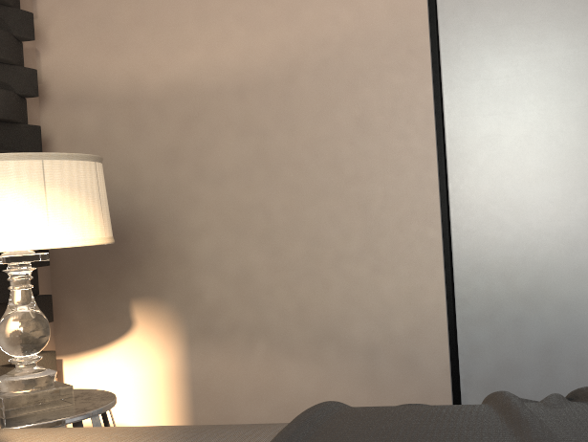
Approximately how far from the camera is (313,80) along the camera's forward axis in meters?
3.04

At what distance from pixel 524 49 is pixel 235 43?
3.42 feet

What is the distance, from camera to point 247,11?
3.10 metres

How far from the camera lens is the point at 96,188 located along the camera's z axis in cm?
220

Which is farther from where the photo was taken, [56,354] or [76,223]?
[56,354]

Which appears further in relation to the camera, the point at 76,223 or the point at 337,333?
the point at 337,333

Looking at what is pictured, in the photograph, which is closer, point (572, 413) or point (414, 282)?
point (572, 413)

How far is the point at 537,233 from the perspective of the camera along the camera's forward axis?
2895 mm

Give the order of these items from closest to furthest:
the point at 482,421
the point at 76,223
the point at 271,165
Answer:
the point at 482,421 < the point at 76,223 < the point at 271,165

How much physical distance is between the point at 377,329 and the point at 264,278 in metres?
0.45

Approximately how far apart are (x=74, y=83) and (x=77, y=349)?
3.25ft

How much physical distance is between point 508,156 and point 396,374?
0.87 metres

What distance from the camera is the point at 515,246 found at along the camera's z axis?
2.91m

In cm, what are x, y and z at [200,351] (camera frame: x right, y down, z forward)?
(-34, 48, 317)

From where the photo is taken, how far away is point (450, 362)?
9.74 feet

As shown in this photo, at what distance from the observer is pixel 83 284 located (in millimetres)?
3283

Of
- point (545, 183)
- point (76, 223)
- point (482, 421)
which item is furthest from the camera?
point (545, 183)

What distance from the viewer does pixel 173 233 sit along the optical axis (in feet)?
10.5

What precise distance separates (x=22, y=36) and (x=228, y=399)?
1467mm

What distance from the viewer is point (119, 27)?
322 cm

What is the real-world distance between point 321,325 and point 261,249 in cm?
35

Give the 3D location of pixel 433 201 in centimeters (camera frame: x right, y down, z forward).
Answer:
(49, -7, 294)

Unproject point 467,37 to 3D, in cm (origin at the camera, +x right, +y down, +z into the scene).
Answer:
(62, -65, 295)
